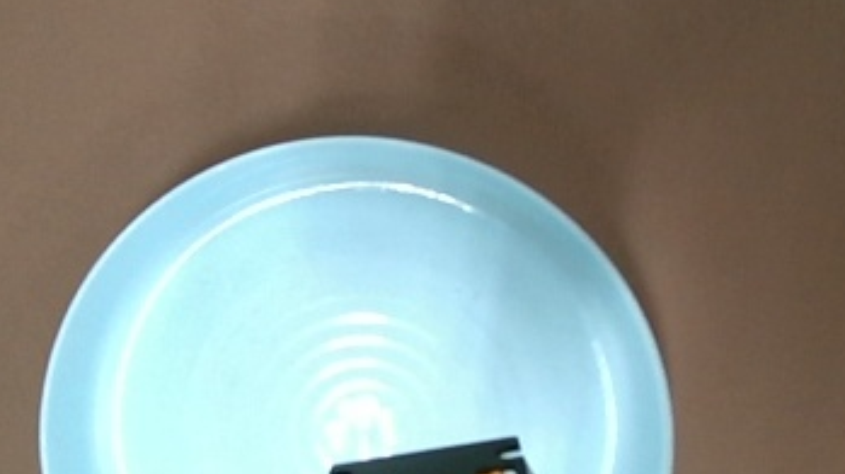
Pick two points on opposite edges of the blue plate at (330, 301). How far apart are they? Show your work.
Actual span ~ 18.3 cm
Edge pixels: (41, 414), (655, 347)
Span in pixels = sqrt((655 - 41)**2 + (414 - 347)**2) = 618 px
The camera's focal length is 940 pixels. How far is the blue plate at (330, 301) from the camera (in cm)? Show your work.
Distance from the camera = focal length * actual span / span in pixels = 940 * 18.3 / 618 = 27.8 cm
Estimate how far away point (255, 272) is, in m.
0.28
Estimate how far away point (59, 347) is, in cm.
27.2
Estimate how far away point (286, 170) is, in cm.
27.1
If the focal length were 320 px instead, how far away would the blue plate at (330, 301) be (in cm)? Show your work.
Distance from the camera = focal length * actual span / span in pixels = 320 * 18.3 / 618 = 9.5 cm
